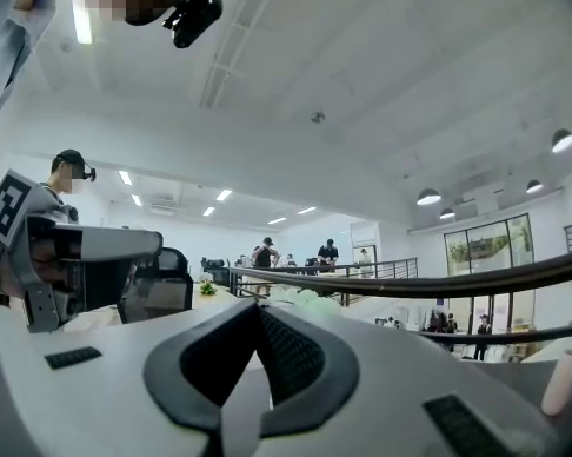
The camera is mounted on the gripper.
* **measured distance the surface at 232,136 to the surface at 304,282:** 2.5 m
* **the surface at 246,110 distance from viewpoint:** 2.6 m
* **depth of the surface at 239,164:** 2.6 m
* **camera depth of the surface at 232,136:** 2.5 m
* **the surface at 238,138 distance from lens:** 2.6 m
